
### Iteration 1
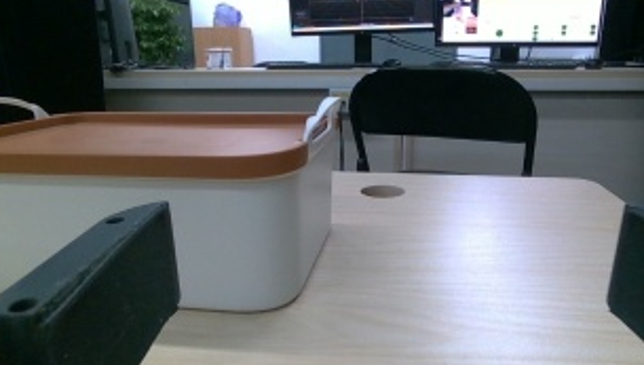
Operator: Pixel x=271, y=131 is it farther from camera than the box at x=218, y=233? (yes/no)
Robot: yes
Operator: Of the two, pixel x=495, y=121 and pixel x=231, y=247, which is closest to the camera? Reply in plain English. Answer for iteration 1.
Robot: Out of pixel x=495, y=121 and pixel x=231, y=247, closest to the camera is pixel x=231, y=247.
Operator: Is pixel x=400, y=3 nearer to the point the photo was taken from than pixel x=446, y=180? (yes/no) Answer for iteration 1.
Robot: no

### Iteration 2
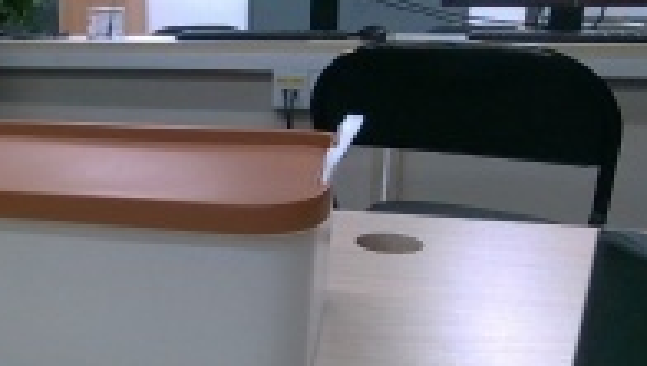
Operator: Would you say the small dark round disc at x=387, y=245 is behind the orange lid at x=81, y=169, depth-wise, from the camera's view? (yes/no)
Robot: yes

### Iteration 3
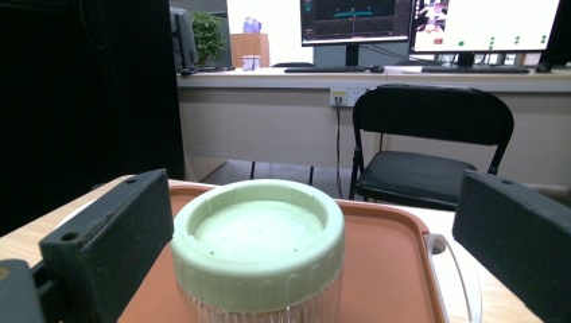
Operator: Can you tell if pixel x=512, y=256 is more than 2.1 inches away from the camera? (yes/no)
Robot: yes
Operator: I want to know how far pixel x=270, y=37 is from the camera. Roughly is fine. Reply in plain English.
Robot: The camera is separated from pixel x=270, y=37 by 177 inches.
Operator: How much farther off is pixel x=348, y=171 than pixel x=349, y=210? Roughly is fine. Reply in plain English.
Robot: Compared with pixel x=349, y=210, pixel x=348, y=171 is farther from the lens by 57 inches.

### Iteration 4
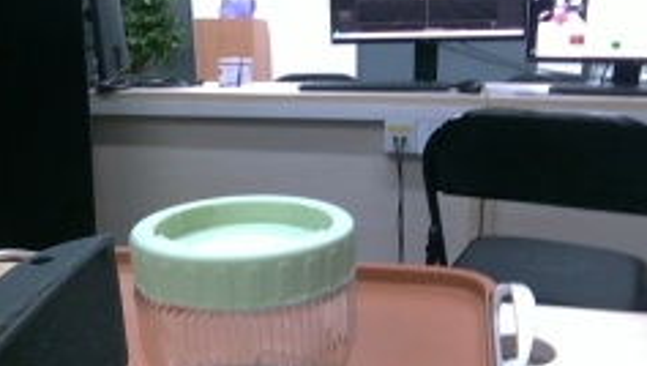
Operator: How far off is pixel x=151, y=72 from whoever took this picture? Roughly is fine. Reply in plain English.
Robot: Looking through the camera, pixel x=151, y=72 is about 189 inches away.
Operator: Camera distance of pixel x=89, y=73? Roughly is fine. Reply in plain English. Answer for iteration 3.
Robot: The distance from the camera to pixel x=89, y=73 is 53 inches.
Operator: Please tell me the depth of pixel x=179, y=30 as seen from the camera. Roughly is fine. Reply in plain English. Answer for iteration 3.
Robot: From the lens, pixel x=179, y=30 is about 75 inches away.
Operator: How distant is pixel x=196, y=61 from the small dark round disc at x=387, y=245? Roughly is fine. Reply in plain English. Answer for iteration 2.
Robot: A string stretched from the small dark round disc at x=387, y=245 to pixel x=196, y=61 would measure 48 inches.
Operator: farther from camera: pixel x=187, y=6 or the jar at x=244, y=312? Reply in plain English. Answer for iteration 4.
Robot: Comparing pixel x=187, y=6 with the jar at x=244, y=312, the object at greater depth is pixel x=187, y=6.
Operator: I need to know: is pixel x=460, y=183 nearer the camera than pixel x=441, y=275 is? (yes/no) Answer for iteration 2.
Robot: no
